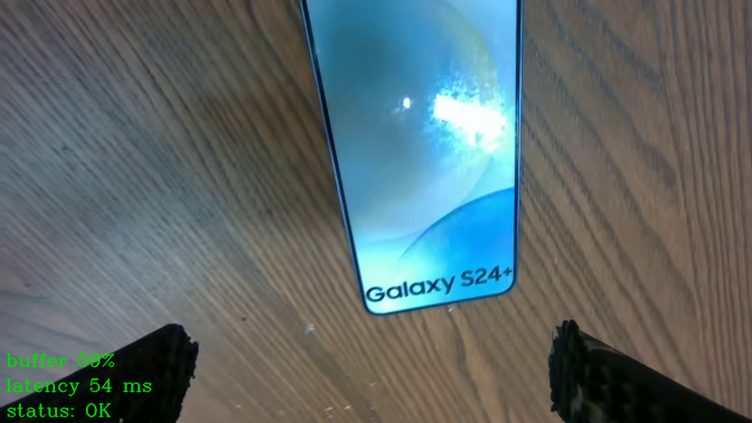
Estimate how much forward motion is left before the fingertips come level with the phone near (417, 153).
Looking down the gripper's axis, the fingertips are behind the phone near (417, 153) by 7.5 centimeters.
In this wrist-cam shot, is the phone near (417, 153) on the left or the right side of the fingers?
Relative to my fingers, the phone near (417, 153) is on my right.
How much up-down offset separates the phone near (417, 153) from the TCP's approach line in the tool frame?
In the gripper's frame, the phone near (417, 153) sits relative to its pointing line, up or down, at 2.6 centimeters up.
